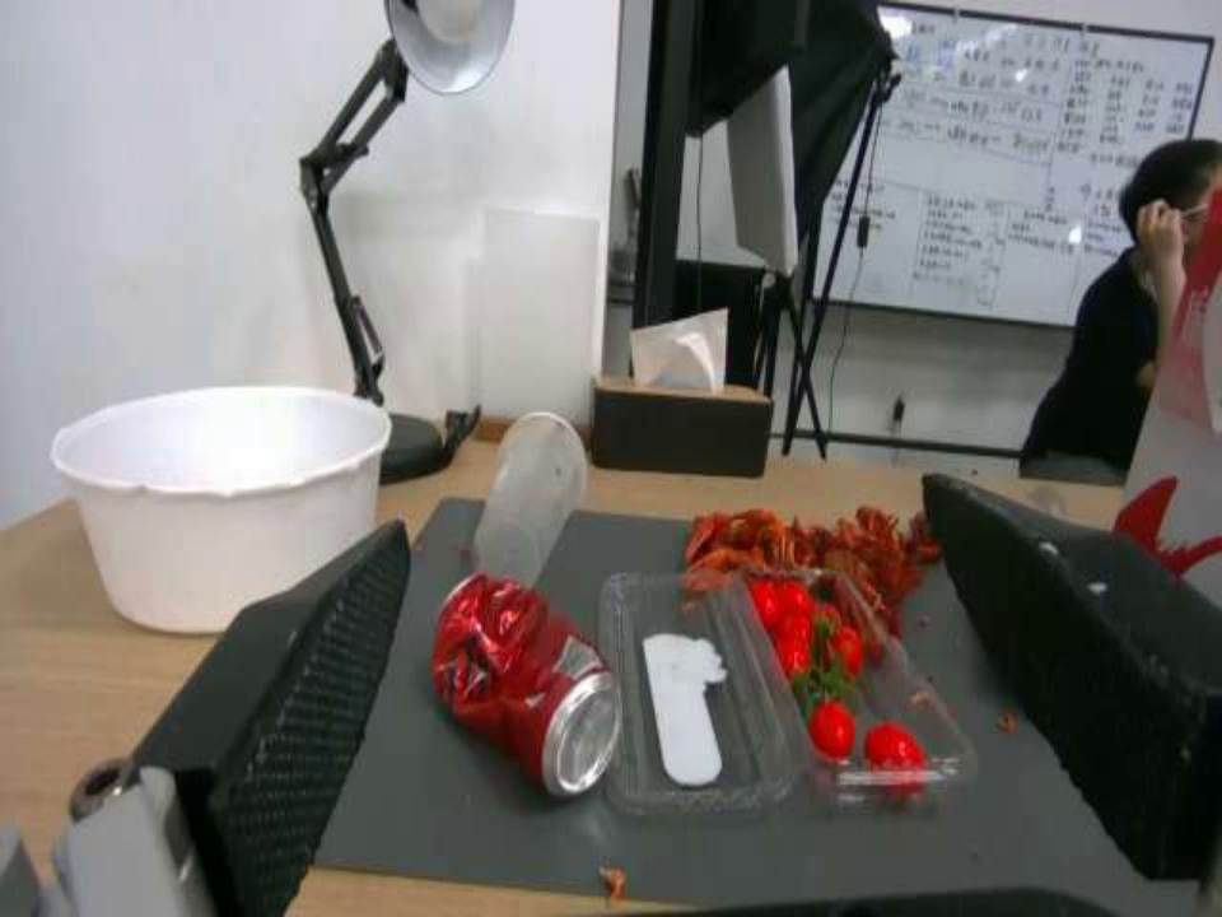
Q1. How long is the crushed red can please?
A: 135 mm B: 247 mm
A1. A: 135 mm

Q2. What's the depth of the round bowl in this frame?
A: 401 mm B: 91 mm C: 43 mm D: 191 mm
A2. A: 401 mm

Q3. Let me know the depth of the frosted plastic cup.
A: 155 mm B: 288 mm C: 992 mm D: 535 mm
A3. D: 535 mm

